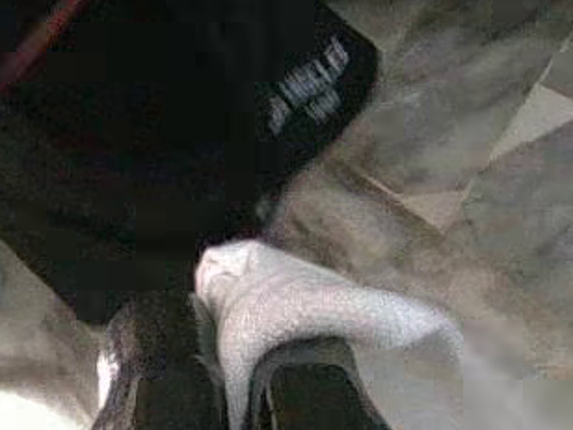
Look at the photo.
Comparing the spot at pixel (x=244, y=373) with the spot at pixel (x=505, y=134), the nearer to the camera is the spot at pixel (x=244, y=373).
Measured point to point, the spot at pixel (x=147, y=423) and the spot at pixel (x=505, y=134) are 107.2cm apart.
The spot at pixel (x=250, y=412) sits 7.5cm from the camera.
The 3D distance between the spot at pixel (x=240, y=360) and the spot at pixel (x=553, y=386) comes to 87.7cm.
